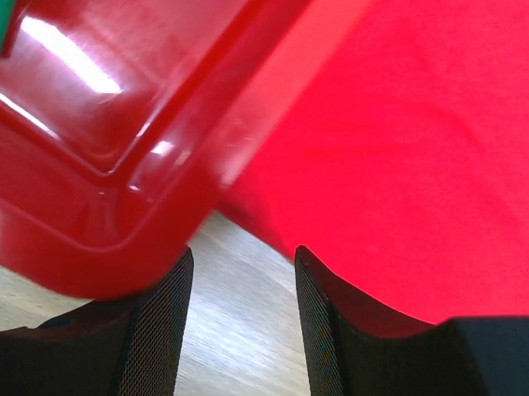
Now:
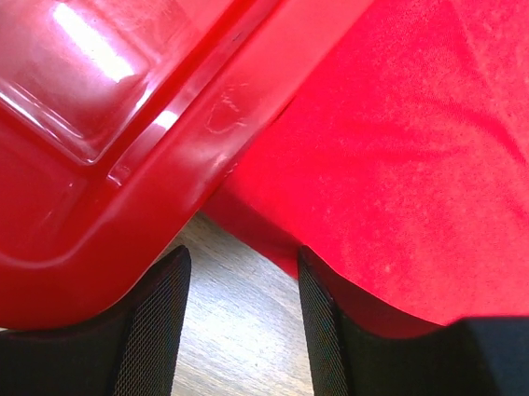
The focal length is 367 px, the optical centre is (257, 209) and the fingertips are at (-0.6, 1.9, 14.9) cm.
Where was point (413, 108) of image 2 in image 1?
[384, 108]
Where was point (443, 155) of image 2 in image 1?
[414, 147]
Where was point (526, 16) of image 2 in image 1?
[472, 26]
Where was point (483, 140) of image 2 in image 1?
[446, 131]
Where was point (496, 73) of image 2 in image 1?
[451, 74]
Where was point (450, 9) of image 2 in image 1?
[408, 23]
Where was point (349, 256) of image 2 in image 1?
[339, 239]
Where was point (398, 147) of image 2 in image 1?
[373, 142]
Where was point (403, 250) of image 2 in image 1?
[385, 231]
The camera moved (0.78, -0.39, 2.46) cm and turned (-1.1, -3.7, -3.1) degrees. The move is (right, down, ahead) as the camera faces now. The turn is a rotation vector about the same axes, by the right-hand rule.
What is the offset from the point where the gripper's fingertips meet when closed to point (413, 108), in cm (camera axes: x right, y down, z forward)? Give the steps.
Match in image 1: (384, 108)
Lens distortion: small
With the camera's turn undone = (384, 108) rotated by (1.1, 3.7, 3.1) degrees = (418, 106)
Parallax in x = 418 - 413 = 5 px, too small to triangulate
Depth: about 16.0 cm
Right of the camera = (x - centre x) * depth / focal length = (413 - 257) * 16.0 / 367 = 6.8 cm
Down from the camera = (y - centre y) * depth / focal length = (108 - 209) * 16.0 / 367 = -4.4 cm
Offset = (right, down, depth) - fingertips = (6.8, -4.4, 16.0) - (-0.6, 1.9, 14.9) = (7.4, -6.3, 1.1) cm
If I closed now, would that point be between the fingertips? no
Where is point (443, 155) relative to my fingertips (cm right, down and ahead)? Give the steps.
Match in image 1: (414, 147)
Lens distortion: small
With the camera's turn undone = (414, 147) rotated by (1.1, 3.7, 3.1) degrees = (447, 147)
Parallax in y = 147 - 155 = -8 px, too small to triangulate
Depth: about 17.1 cm
Right of the camera: about 8.8 cm
Down from the camera: about -2.6 cm
Offset = (right, down, depth) - fingertips = (8.8, -2.6, 17.1) - (-0.6, 1.9, 14.9) = (9.4, -4.5, 2.2) cm
If I closed now, would that point be between the fingertips? no
